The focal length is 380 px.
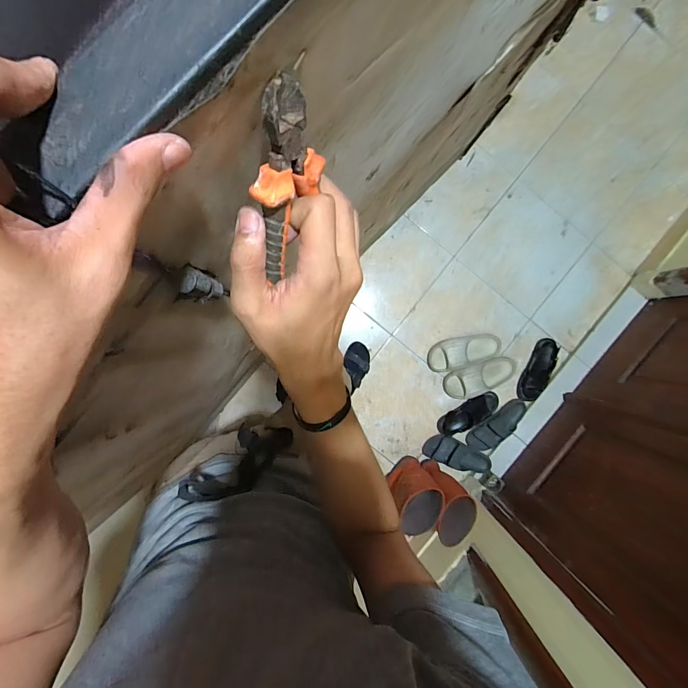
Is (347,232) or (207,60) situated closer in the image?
(207,60)

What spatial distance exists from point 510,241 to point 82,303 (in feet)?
5.621

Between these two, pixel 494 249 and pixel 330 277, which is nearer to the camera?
pixel 330 277

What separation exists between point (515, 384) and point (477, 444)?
29.8 cm

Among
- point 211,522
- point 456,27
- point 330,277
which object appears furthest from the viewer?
point 211,522

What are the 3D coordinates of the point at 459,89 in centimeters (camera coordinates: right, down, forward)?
(14.5, -32.0, 47.7)

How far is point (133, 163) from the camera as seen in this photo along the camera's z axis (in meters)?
0.144

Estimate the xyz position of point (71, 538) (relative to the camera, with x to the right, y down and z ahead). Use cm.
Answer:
(-17.0, 12.2, 23.7)

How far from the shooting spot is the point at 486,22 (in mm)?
376

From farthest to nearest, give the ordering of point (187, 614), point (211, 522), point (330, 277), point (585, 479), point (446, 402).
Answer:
point (446, 402) → point (585, 479) → point (211, 522) → point (187, 614) → point (330, 277)

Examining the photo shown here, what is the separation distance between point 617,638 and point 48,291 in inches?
45.22

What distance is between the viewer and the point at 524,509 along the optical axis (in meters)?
1.409

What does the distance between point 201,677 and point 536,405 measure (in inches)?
64.71

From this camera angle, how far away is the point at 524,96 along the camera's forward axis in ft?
5.361

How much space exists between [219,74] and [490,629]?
0.415 m

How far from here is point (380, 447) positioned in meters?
1.576

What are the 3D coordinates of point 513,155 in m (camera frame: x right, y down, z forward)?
(0.750, -0.836, 1.680)

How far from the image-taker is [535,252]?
1604mm

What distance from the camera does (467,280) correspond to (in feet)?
5.148

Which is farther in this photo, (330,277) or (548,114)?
(548,114)

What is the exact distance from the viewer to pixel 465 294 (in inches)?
61.88

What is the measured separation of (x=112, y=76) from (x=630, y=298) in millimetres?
2029

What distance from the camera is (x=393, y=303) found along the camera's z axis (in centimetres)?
157.3
